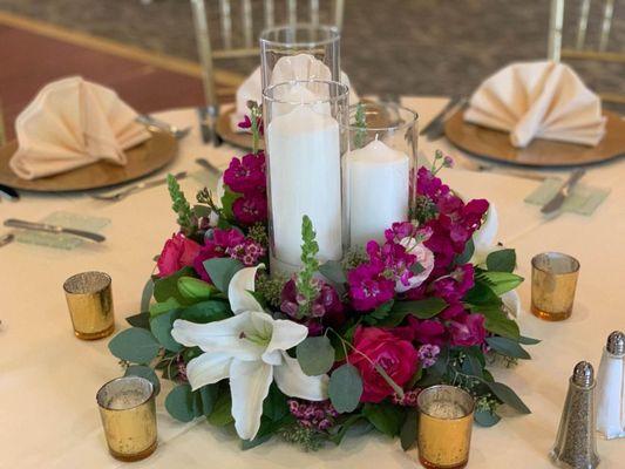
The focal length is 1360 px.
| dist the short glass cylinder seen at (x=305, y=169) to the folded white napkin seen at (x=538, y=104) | 0.87 m |
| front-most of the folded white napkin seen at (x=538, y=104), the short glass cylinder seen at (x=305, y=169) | The short glass cylinder |
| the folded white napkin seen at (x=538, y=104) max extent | 0.23 m |
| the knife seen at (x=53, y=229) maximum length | 0.16 m |
